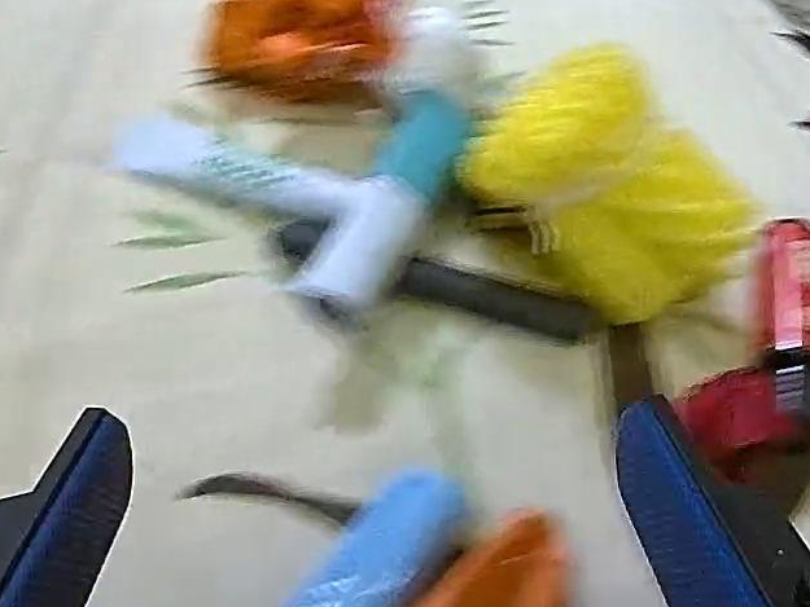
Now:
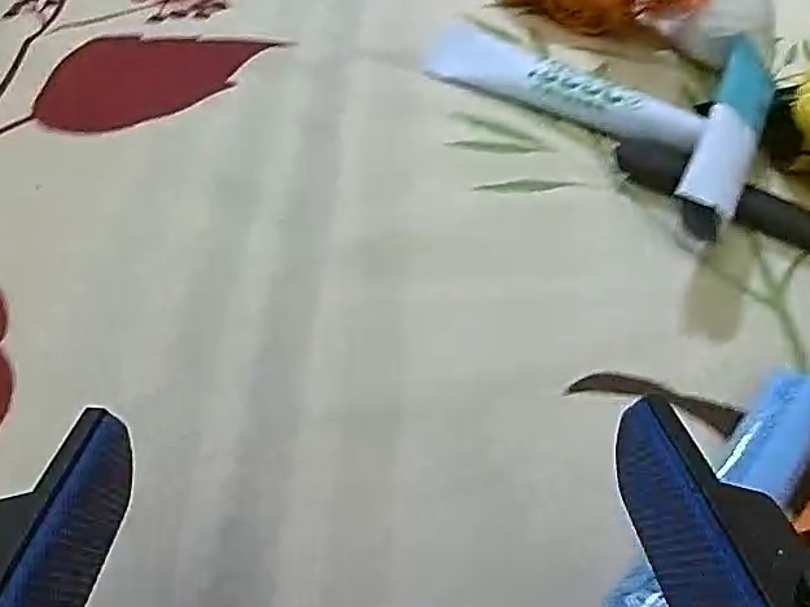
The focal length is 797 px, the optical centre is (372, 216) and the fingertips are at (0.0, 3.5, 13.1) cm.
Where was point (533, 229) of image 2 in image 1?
[180, 328]
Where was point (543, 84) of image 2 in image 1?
[210, 170]
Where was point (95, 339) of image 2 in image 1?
out of view
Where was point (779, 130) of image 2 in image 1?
[467, 189]
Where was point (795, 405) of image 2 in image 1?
[406, 509]
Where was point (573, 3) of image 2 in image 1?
[267, 73]
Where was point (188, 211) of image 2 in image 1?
out of view
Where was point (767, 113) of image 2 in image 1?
[448, 174]
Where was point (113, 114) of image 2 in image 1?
out of view
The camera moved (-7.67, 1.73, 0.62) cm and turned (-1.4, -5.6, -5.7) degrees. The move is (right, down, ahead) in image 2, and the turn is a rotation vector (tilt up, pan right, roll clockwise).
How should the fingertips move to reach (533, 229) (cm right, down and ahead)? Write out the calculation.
Same point in image 1: (180, 328)
Lens distortion: small
Corrected for the turn = (180, 328) rotated by (1.4, 5.6, 5.7) degrees = (252, 291)
Parallax in x = 252 - 533 = -281 px
Pixels from centre = 252 - 372 = -120 px
Depth = (focal length · move right - pixels from centre · move ahead) / parallax = (797 · (-7.67) - (-120) · 0.62) / (-281) = (-6112.99 - (-74.4)) / (-281) = -6038.59 / (-281) = 21.5 cm
Right of the camera = (x - centre x) · depth / focal length = (533 - 372) · 21.5 / 797 = 4.3 cm
Down from the camera = (y - centre y) · depth / focal length = (229 - 216) · 21.5 / 797 = 0.4 cm
From the fingertips = (right, down, depth) - fingertips = (4.3, 0.4, 21.5) - (0.0, 3.5, 13.1) = (4.3, -3.1, 8.4) cm
Would the fingertips close on that exact spot? no
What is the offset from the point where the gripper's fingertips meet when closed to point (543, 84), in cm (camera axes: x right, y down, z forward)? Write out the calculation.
Same point in image 1: (210, 170)
Lens distortion: small
Corrected for the turn = (210, 170) rotated by (1.4, 5.6, 5.7) degrees = (296, 139)
Parallax in x = 296 - 543 = -247 px
Pixels from centre = 296 - 372 = -76 px
Depth = (focal length · move right - pixels from centre · move ahead) / parallax = (797 · (-7.67) - (-76) · 0.62) / (-247) = (-6112.99 - (-47.12)) / (-247) = -6065.87 / (-247) = 24.6 cm
Right of the camera ≈ 5.4 cm
Down from the camera ≈ -4.1 cm
From the fingertips = (right, down, depth) - fingertips = (5.4, -4.1, 24.6) - (0.0, 3.5, 13.1) = (5.4, -7.6, 11.5) cm
Would the fingertips close on that exact spot? no
